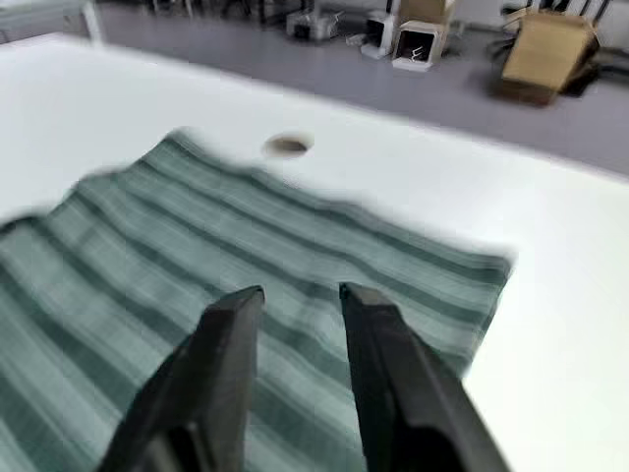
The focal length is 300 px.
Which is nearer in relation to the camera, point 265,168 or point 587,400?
point 587,400

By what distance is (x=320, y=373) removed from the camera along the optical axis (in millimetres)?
173

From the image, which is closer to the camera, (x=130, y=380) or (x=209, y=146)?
(x=130, y=380)

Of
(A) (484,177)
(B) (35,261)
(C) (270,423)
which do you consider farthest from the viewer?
(A) (484,177)

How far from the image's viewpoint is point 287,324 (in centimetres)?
19.4

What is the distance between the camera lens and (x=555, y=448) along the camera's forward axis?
15.2cm

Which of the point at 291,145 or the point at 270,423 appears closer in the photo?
the point at 270,423

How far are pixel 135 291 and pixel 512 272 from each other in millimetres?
275

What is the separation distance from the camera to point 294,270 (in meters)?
0.225

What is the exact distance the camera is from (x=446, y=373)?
0.204 ft

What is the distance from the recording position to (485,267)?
0.228 m

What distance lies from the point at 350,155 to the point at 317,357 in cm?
23.1

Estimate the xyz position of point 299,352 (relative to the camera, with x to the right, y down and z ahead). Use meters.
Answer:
(-0.008, 0.059, 0.181)

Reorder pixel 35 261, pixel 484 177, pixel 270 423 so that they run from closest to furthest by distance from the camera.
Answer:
1. pixel 270 423
2. pixel 35 261
3. pixel 484 177

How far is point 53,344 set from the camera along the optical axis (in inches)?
7.23

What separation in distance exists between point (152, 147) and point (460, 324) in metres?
0.350

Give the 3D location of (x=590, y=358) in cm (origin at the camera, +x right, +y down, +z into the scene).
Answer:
(17.3, 6.4, 18.4)

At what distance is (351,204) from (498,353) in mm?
161

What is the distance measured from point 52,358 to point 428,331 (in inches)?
9.18

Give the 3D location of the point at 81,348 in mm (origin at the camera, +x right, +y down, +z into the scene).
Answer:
(-142, 57, 182)

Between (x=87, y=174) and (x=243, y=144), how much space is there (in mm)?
157

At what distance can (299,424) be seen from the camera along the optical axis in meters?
0.157

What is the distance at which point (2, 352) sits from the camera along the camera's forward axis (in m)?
0.179
